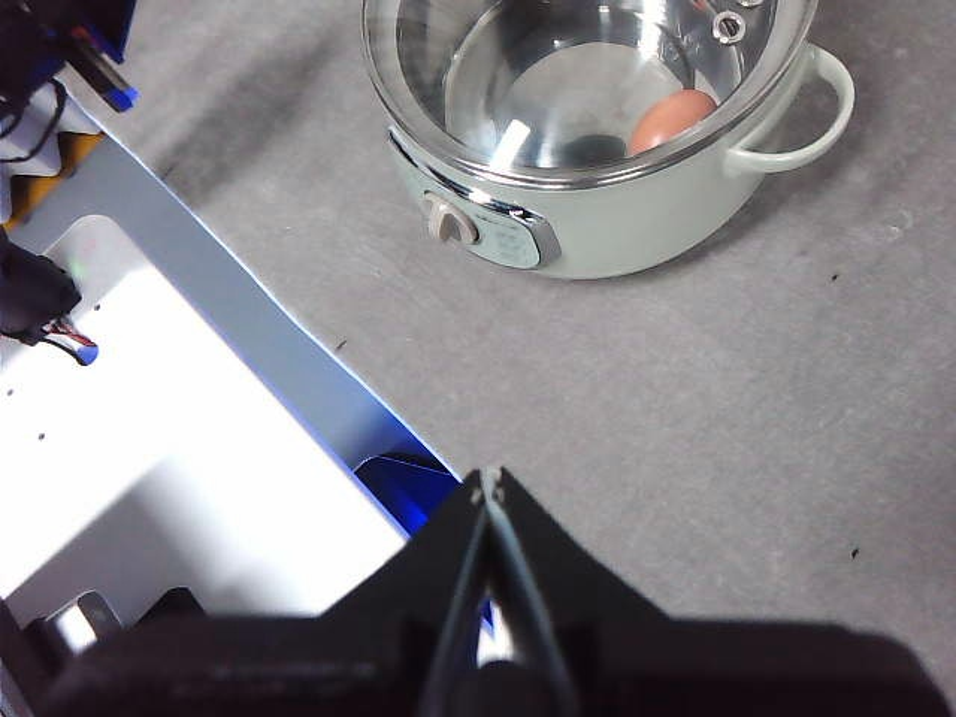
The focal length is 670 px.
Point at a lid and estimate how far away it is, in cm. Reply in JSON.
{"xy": [589, 60], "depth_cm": 46.1}
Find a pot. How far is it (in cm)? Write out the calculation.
Location: (598, 211)
Edge pixels: (389, 139), (837, 139)
Apparent size = 837 - 389 = 448 px
Actual size ≈ 22.2 cm
Depth = focal length * actual size / apparent size = 670 * 22.2 / 448 = 33.2 cm
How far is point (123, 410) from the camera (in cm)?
47.8
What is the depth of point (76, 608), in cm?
34.3
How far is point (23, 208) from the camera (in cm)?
146.0
